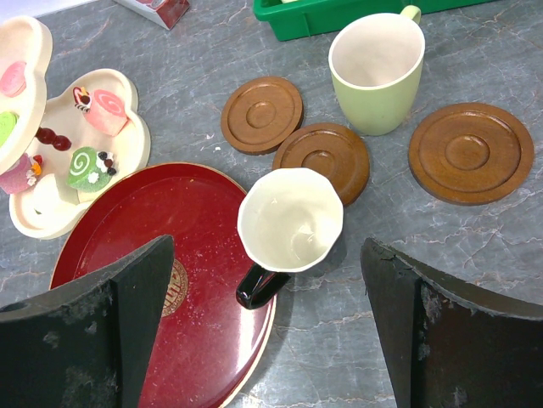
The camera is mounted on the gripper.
If the wrist turned the camera toward the green swirl cake, would it be turning right or left?
a: left
b: right
Answer:
a
Horizontally in the camera view, the space between the green swirl cake and the matte pale green mug lies on which side of the green swirl cake, right or left?
a: right
b: left
Answer:
a
Which direction, right or left, do you sweep the matte pale green mug to get it closer to the gripper, as the camera sees it?
a: right
b: left
Answer:
b
